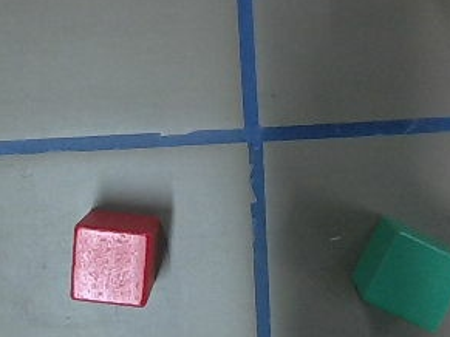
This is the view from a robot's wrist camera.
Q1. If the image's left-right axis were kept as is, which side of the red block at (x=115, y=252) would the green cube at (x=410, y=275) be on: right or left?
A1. Right

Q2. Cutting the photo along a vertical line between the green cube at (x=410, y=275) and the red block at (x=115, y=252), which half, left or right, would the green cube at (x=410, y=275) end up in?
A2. Right

